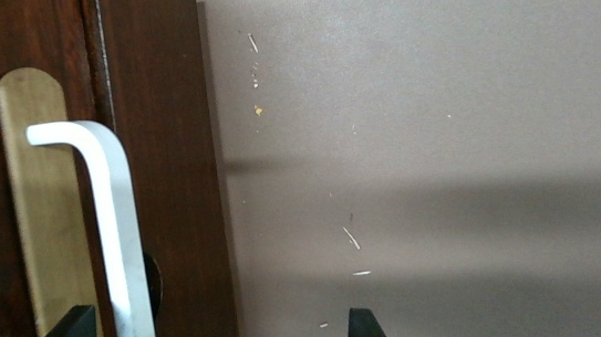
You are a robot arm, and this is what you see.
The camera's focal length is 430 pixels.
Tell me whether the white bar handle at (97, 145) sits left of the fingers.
yes

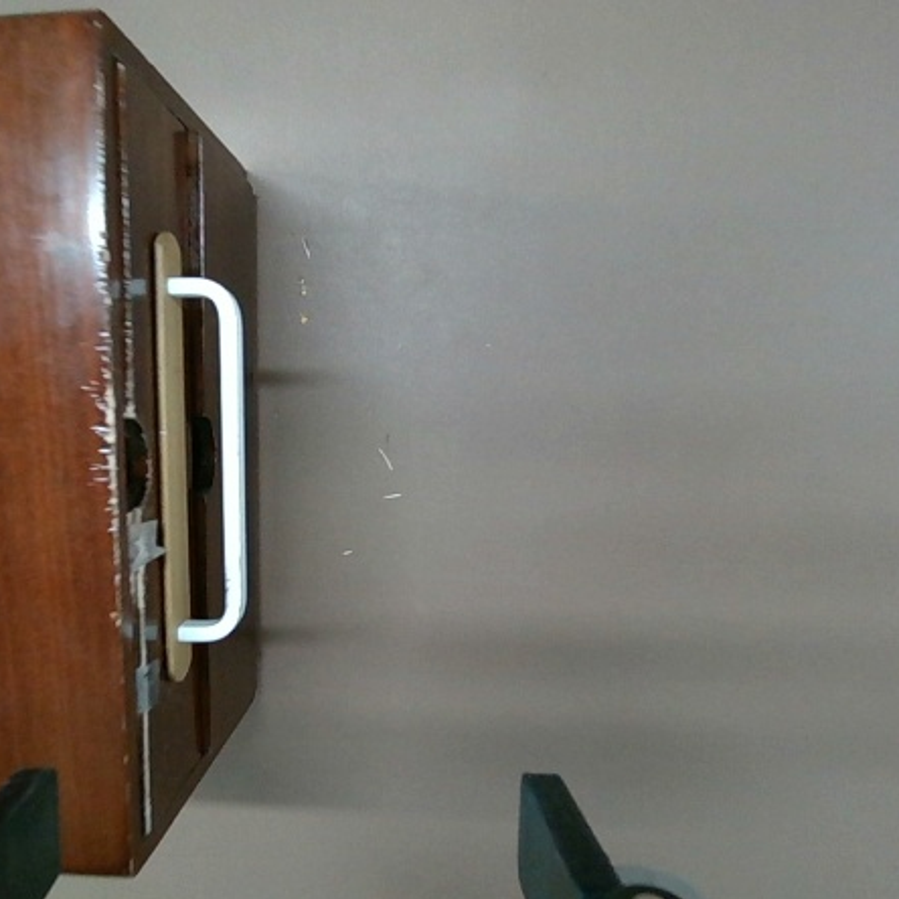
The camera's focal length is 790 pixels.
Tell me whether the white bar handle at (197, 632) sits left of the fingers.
yes

